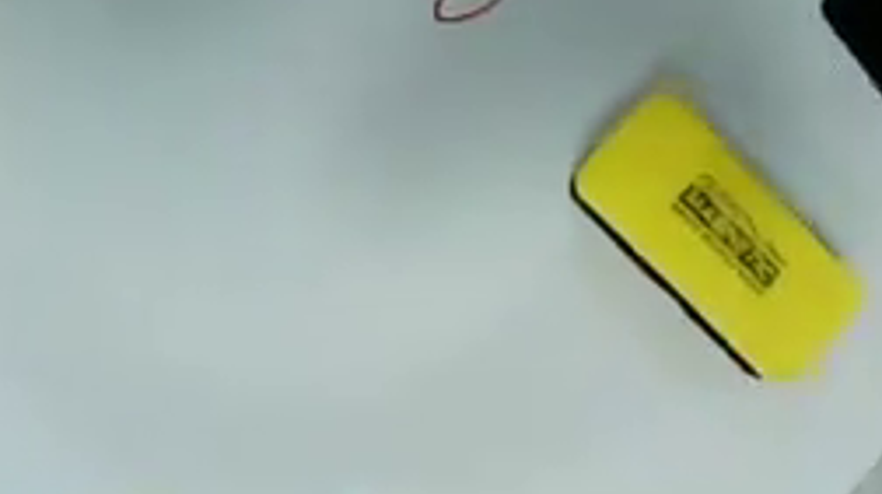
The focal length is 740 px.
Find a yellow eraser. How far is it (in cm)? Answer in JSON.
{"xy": [659, 183], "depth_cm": 25.5}
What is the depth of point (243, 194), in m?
0.27
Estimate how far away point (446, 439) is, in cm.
26.1
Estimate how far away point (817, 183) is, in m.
0.29
